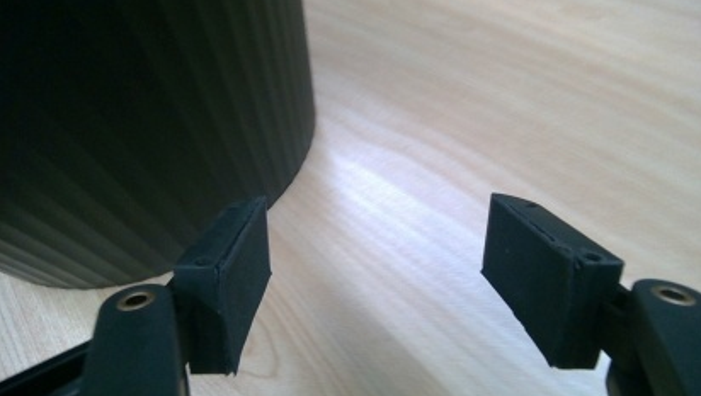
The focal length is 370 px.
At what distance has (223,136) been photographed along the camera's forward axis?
135 millimetres

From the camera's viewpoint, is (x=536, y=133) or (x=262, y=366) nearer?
(x=262, y=366)

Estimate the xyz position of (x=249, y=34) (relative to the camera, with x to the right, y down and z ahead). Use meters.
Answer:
(-0.034, -0.055, 0.124)

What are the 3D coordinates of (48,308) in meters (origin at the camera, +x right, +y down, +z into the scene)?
(-0.132, 0.048, 0.159)

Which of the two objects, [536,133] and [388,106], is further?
[388,106]

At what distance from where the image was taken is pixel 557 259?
0.073m

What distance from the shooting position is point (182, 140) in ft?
0.405

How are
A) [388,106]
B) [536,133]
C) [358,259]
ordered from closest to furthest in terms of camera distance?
[358,259] < [536,133] < [388,106]

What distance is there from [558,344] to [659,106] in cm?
19.8

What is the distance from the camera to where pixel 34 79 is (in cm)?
8.9

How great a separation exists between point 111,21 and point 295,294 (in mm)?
112

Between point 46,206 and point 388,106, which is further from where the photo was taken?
point 388,106

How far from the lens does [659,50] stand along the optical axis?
23.0 cm

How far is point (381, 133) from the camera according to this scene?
0.206 metres

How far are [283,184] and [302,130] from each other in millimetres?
29

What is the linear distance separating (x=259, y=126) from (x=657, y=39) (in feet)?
0.845

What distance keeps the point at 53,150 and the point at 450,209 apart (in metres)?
0.149

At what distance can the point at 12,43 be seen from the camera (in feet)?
0.270

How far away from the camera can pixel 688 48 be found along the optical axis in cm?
22.8

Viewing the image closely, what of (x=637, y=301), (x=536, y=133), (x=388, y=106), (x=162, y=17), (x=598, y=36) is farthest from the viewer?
(x=598, y=36)

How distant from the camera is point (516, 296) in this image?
0.086 meters

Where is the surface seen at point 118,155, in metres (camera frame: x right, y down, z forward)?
(-0.072, -0.013, 0.112)

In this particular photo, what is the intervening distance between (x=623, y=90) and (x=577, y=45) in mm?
48
